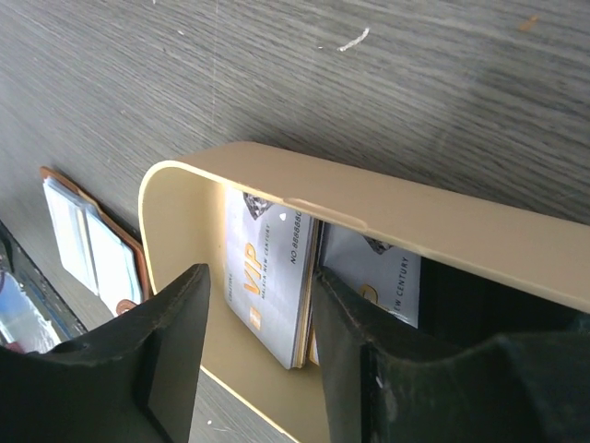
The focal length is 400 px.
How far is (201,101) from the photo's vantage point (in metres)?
0.182

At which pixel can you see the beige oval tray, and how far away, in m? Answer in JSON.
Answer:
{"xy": [433, 231], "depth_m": 0.092}

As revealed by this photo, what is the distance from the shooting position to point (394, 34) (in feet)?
0.390

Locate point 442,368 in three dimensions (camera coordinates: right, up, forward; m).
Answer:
(0.016, -0.016, 0.044)

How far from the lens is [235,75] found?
16.3cm

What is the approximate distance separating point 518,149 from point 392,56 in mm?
44

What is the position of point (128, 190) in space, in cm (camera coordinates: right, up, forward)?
(-11.1, 2.1, 25.9)

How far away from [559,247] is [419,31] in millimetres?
68

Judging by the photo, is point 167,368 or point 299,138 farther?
point 299,138

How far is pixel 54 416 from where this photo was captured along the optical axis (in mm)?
45

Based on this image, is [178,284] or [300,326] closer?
[178,284]

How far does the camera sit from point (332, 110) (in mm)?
141

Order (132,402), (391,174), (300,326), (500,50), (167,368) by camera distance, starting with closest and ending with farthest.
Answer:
1. (132,402)
2. (167,368)
3. (500,50)
4. (391,174)
5. (300,326)

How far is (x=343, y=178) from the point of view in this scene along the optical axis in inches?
4.83

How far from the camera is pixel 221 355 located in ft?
0.602

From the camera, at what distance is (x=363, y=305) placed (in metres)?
0.102

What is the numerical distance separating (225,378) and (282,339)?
0.104ft
